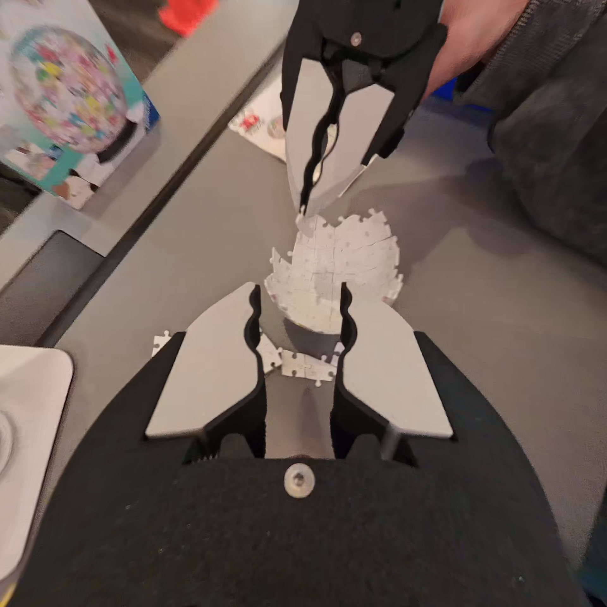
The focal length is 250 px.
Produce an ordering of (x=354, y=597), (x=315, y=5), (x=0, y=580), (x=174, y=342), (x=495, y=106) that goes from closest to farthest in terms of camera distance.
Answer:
(x=354, y=597)
(x=174, y=342)
(x=315, y=5)
(x=495, y=106)
(x=0, y=580)

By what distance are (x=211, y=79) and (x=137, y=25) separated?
1.89m

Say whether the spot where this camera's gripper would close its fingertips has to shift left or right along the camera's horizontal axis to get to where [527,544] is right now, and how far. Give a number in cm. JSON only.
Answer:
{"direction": "right", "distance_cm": 4.0}

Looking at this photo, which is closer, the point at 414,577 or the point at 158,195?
the point at 414,577

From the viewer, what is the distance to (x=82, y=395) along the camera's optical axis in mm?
294

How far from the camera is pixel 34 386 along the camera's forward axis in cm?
29.7

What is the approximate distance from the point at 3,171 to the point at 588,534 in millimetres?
2101

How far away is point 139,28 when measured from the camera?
1503 mm

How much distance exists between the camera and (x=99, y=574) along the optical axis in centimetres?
3.9

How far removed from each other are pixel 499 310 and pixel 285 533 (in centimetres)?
33.2

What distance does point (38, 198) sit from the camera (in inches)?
14.61

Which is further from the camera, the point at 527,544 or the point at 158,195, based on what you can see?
the point at 158,195

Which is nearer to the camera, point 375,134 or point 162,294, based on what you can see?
point 375,134

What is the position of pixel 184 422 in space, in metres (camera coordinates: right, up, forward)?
(-0.029, -0.029, 0.063)

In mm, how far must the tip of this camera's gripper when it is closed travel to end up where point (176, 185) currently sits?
324

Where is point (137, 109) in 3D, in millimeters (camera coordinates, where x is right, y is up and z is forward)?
(-237, 277, 364)

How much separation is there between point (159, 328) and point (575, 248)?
0.50m

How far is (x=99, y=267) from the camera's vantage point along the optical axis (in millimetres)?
336

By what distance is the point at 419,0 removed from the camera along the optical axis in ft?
0.42

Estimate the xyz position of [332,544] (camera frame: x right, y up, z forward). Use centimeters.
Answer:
(0.5, -3.9, 4.1)

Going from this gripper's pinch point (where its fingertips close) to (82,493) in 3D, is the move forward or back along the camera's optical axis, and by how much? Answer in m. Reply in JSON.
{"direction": "back", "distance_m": 0.093}

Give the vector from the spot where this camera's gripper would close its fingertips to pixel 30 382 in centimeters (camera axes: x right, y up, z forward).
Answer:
(-31.9, -10.2, 15.5)

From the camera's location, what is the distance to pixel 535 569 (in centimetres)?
4.2

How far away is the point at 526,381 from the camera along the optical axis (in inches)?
10.49

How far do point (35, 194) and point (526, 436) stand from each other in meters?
1.88

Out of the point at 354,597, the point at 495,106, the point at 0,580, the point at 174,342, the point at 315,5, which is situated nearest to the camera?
the point at 354,597

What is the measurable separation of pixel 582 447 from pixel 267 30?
70.9 cm
